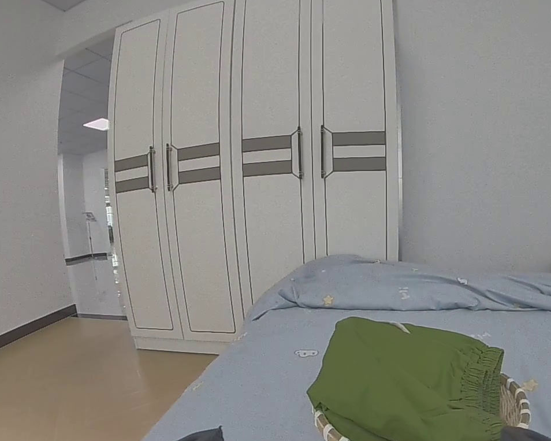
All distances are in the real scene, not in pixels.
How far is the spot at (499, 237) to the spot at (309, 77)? Roughly 1.50 m.
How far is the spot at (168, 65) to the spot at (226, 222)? Roughly 0.93 m.
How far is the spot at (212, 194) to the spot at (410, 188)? Roughly 1.16 m.
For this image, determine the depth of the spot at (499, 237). Roughly 1.58 m.
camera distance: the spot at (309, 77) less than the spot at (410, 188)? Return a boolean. True
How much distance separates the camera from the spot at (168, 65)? Roughly 1.61 m.
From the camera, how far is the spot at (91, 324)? Roughly 2.35 m.
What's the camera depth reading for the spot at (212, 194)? Roughly 1.56 m.
